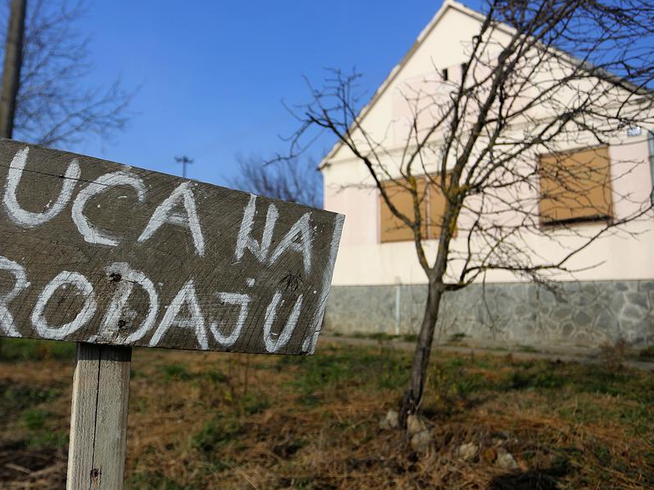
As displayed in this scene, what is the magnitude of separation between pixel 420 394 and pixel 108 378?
293cm

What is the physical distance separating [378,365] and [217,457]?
378 cm

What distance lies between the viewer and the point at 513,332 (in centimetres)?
1098

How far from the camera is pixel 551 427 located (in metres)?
3.75

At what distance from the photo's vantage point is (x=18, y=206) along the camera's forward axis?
108 cm

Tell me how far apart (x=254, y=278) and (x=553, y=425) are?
10.3 feet

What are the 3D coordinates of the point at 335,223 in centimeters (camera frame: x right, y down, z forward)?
(2, -6, 159)

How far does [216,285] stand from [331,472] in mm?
2181

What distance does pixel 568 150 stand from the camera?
13.9 feet

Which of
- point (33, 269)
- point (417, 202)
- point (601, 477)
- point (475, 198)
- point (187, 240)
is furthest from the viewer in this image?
point (475, 198)

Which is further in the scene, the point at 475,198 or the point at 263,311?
the point at 475,198

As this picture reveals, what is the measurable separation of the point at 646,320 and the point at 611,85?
734 cm

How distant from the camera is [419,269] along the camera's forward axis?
1243 centimetres

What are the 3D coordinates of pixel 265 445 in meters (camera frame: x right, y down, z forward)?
(-0.42, 1.34, 3.54)

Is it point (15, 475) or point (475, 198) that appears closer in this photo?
point (15, 475)

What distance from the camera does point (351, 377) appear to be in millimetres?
5939

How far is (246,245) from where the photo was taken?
1.39m

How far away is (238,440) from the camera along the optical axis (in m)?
3.72

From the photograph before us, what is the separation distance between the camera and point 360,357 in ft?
25.3

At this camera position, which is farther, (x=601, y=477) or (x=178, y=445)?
(x=178, y=445)

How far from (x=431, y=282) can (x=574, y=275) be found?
7333 millimetres

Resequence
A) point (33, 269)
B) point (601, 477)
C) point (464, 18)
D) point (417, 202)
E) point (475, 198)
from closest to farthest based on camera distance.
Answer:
point (33, 269), point (601, 477), point (417, 202), point (475, 198), point (464, 18)

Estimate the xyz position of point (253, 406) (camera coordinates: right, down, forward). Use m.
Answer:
(-0.64, 1.39, 4.54)
